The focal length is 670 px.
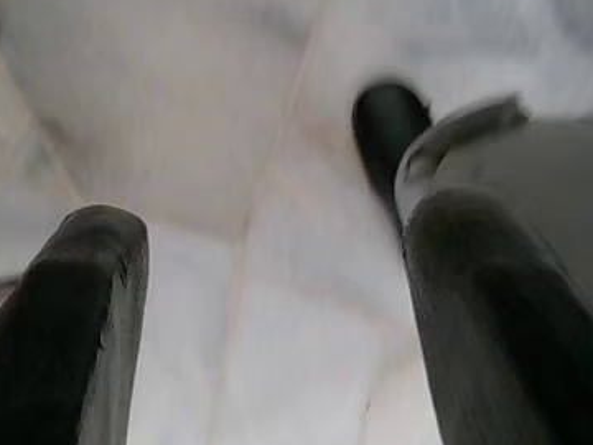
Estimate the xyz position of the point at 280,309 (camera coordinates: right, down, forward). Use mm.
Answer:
(-16, 83, 651)

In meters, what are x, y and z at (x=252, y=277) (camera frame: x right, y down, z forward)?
(-0.043, 0.053, 0.646)

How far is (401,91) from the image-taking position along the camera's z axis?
1.983ft

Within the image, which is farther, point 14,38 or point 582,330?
point 14,38

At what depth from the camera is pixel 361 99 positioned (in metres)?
0.61

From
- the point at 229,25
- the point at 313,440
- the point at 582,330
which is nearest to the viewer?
the point at 582,330

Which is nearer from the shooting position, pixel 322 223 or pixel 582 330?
pixel 582 330

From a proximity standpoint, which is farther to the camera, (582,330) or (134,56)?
(134,56)

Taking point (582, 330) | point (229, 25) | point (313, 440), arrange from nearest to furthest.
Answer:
point (582, 330) → point (229, 25) → point (313, 440)

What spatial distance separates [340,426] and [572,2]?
1.448ft

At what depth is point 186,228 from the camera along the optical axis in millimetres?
639

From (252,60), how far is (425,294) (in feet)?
1.76

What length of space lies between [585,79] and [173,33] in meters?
0.37

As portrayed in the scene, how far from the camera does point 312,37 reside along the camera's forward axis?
60.2cm

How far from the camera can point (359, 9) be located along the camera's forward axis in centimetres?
59.7

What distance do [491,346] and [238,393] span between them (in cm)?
62.1

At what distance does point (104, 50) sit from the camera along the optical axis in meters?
0.61

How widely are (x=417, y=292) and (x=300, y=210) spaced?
0.53m

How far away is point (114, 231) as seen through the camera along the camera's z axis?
89 mm

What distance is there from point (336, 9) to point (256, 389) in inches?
14.53

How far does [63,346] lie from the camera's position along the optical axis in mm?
63

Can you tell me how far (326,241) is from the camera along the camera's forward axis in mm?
637

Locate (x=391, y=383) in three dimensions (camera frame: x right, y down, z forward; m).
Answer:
(0.089, 0.153, 0.662)
